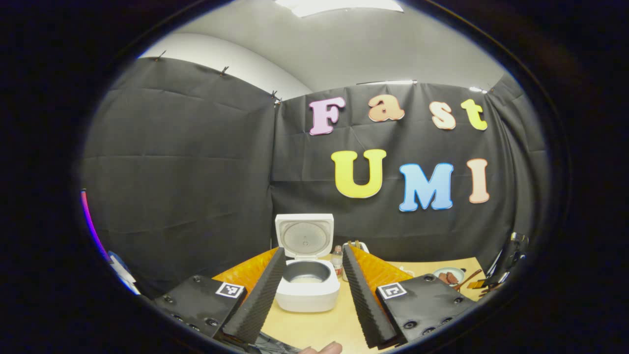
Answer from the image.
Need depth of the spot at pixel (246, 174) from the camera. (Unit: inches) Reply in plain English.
The camera sees the spot at pixel (246, 174) at a depth of 42.7in.
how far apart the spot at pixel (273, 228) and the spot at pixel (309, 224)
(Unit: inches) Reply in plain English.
A straight line from the spot at pixel (273, 228) to the spot at pixel (309, 224) would be 28.0in long.
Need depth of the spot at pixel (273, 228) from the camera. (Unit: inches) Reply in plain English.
The estimated depth of the spot at pixel (273, 228) from the camera is 48.7in.
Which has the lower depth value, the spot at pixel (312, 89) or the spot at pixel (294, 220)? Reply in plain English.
Between the spot at pixel (312, 89) and the spot at pixel (294, 220), the one that comes first in depth is the spot at pixel (294, 220).
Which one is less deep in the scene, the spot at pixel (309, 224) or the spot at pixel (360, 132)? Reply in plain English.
Of the spot at pixel (360, 132) and the spot at pixel (309, 224), the one nearer the lens is the spot at pixel (309, 224).
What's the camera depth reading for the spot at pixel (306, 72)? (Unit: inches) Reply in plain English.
From where the picture was taken, the spot at pixel (306, 72) is about 95.9in away.
